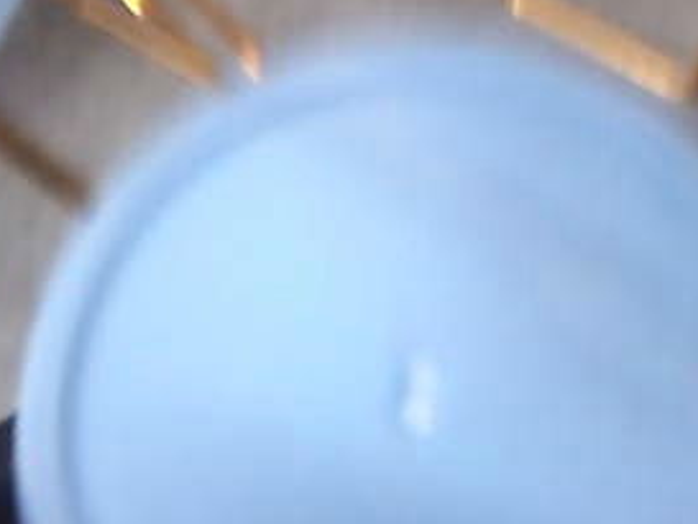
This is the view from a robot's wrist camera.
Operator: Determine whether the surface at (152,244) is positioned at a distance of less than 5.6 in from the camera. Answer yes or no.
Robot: yes
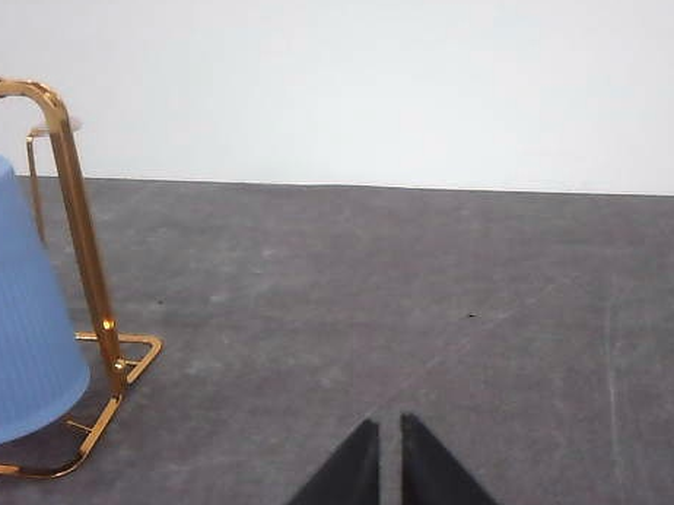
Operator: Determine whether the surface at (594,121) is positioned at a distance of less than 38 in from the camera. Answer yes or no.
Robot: yes
